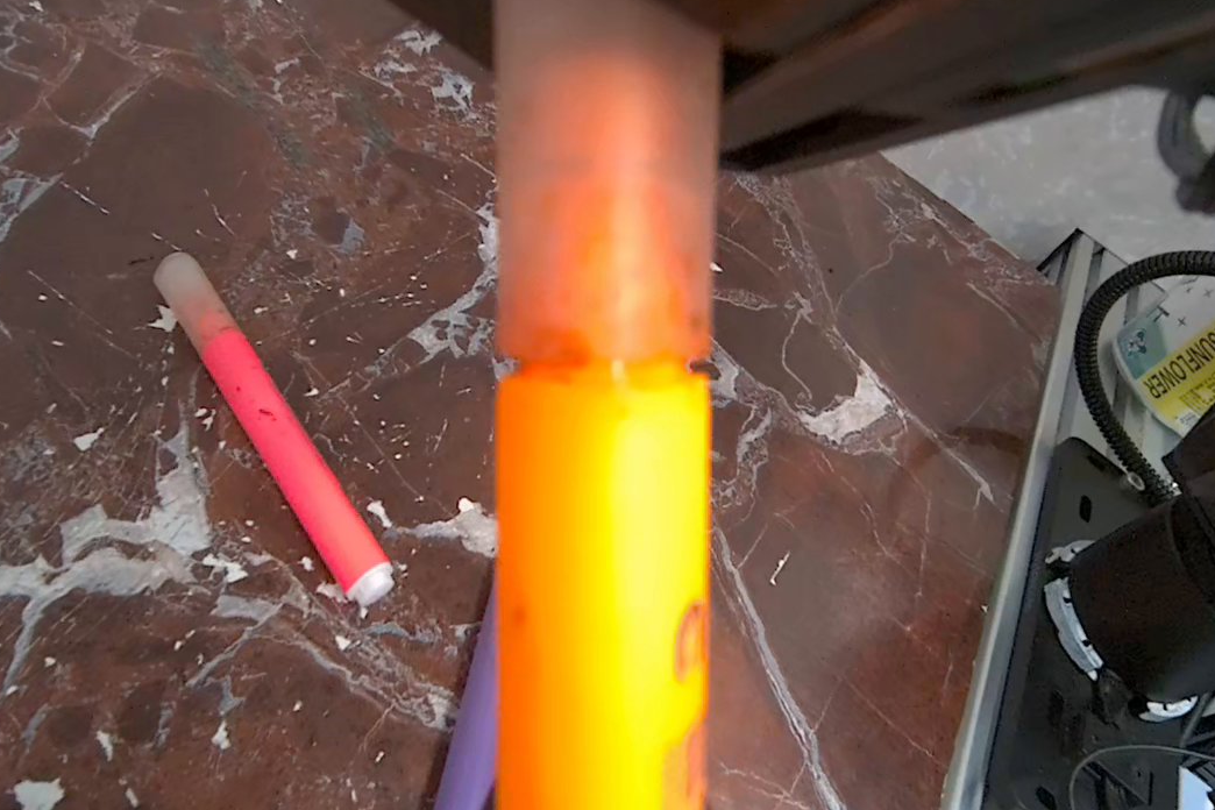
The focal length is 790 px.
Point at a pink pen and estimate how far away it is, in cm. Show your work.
Pixel: (307, 482)
Edge pixels: (169, 256), (380, 599)
Apparent size = √((380 - 169)² + (599 - 256)²) = 403 px
True size ≈ 13.6 cm
Distance from the camera = focal length × true size / apparent size = 790 × 13.6 / 403 = 26.7 cm
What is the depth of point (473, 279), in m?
0.34
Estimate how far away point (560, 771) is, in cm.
5.1
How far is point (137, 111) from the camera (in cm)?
32.2
